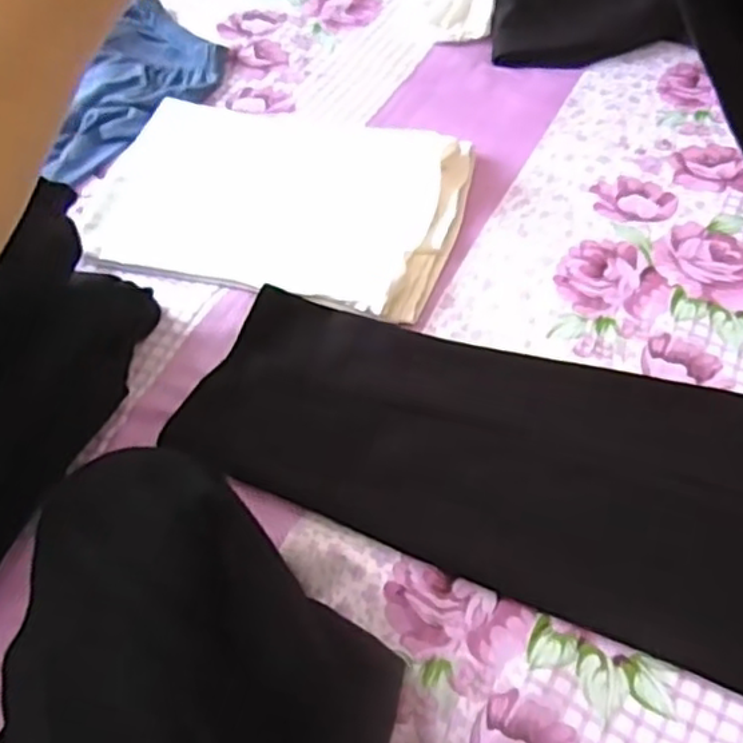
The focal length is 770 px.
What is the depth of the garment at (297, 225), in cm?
75.3
